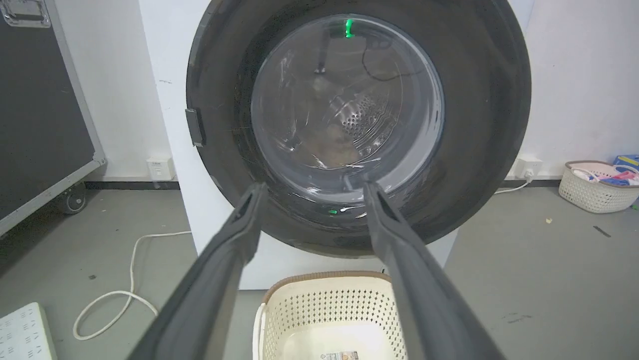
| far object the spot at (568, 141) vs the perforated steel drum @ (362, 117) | the spot at (568, 141) |
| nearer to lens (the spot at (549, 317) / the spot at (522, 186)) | the spot at (549, 317) |
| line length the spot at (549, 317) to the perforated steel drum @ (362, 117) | 722 millimetres |
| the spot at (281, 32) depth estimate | 365 millimetres |
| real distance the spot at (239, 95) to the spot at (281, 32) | 118 millimetres |
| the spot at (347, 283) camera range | 546 millimetres |
